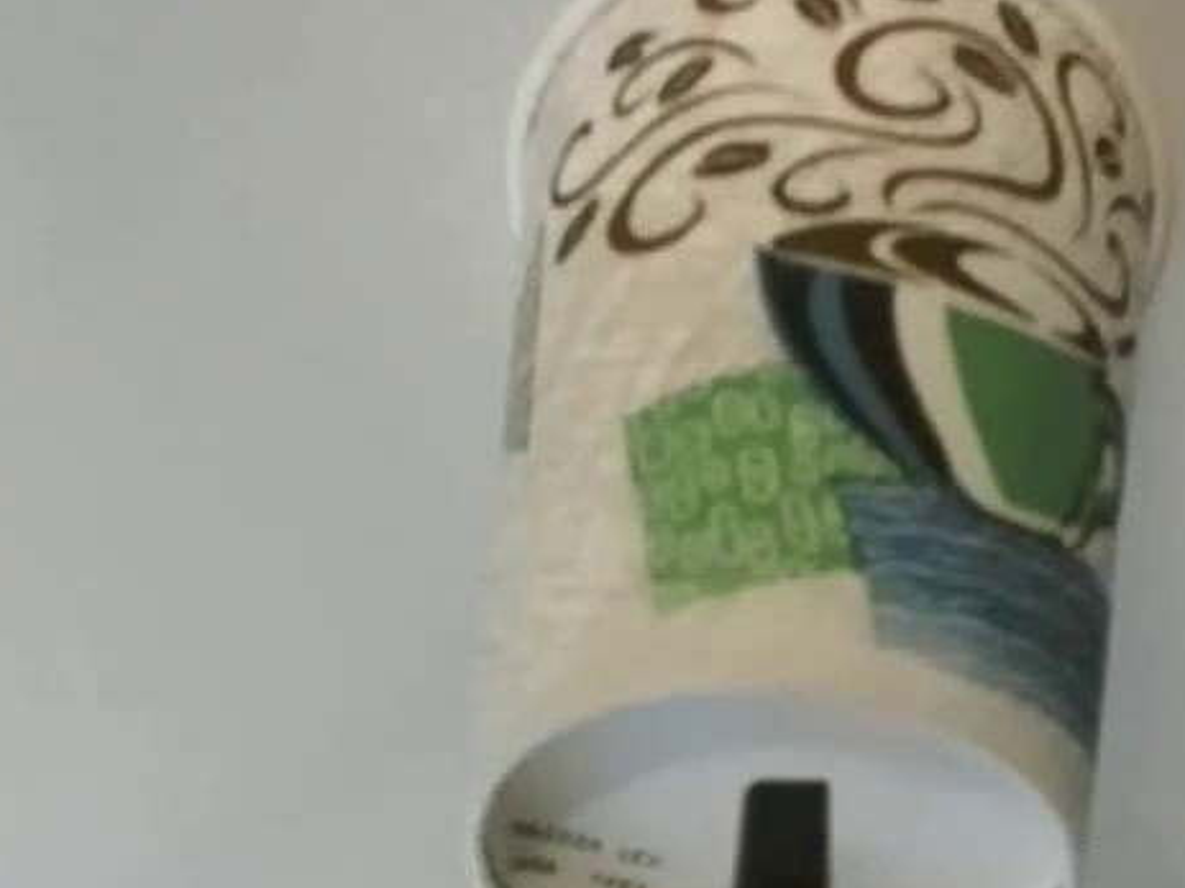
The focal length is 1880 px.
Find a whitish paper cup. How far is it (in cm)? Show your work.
Pixel: (833, 144)
Opposite edges: (506, 418), (1118, 499)
Size in pixels = sqrt((1118 - 506)**2 + (499 - 418)**2) = 617 px
Actual size ~ 6.5 cm
Depth = focal length * actual size / size in pixels = 1880 * 6.5 / 617 = 19.8 cm
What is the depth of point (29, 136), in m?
0.255
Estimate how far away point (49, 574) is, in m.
0.319
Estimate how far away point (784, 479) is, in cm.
17.1
